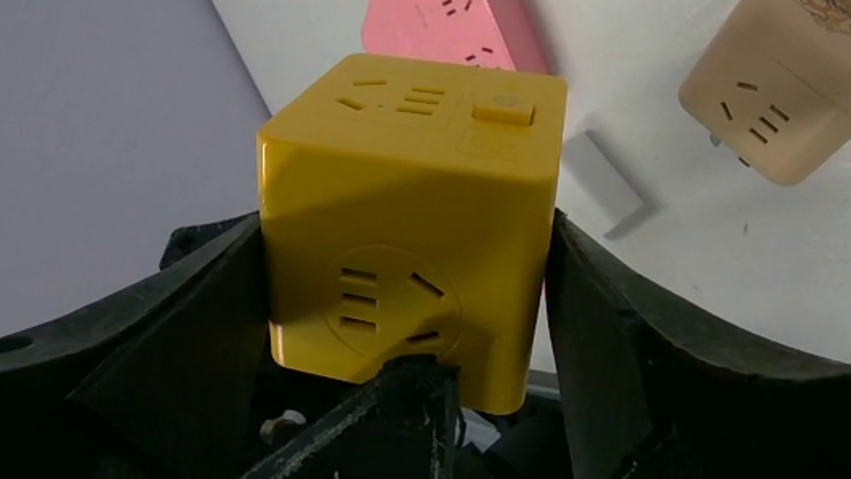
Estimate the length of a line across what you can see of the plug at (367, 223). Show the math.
True size ≈ 5.7 cm
Opposite edges: (260, 210), (548, 247)
Apparent size = √((548 - 260)² + (247 - 210)²) = 290 px
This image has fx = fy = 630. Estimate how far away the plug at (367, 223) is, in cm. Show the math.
Depth = focal length × true size / apparent size = 630 × 5.7 / 290 = 12.4 cm
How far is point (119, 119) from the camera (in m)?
0.723
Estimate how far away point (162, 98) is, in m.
0.752
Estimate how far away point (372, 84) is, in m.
0.149
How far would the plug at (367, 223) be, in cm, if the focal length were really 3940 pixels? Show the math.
Depth = focal length × true size / apparent size = 3940 × 5.7 / 290 = 77.4 cm
